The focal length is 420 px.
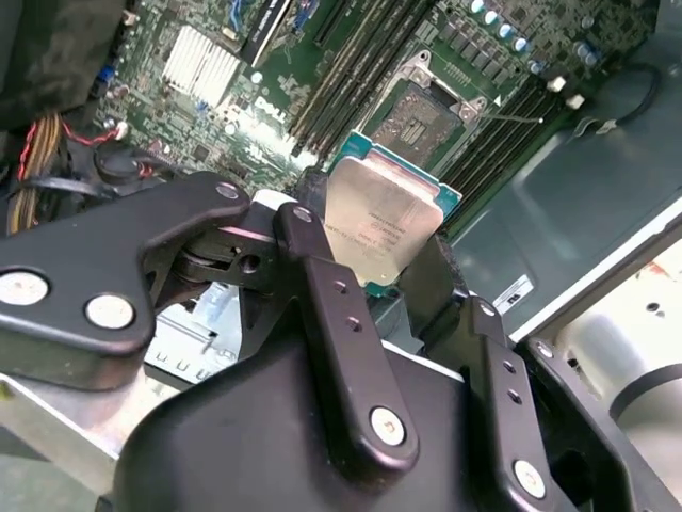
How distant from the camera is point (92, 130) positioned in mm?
340

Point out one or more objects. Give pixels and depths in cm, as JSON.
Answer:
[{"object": "cpu", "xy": [385, 213], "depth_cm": 14.4}, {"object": "socket", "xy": [426, 118], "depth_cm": 32.4}]

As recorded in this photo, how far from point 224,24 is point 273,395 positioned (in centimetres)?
30.6

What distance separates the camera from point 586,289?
22.4 centimetres

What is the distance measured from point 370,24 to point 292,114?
86mm

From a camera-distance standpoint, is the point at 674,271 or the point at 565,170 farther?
the point at 674,271

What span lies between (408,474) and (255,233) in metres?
0.062

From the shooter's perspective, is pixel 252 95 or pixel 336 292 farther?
pixel 252 95

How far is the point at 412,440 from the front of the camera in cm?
6.2

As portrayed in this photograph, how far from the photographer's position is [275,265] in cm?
10.4

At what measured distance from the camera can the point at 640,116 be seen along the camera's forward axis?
10.32 inches

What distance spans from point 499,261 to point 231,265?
0.824ft

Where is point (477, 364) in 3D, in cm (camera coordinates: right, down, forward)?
(3.0, 2.4, 9.3)

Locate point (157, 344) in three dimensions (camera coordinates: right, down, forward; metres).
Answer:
(-0.152, 0.075, 0.352)

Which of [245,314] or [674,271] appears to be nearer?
[245,314]

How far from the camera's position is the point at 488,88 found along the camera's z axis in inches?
12.32

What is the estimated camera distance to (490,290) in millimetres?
300

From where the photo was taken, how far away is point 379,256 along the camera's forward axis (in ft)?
0.503
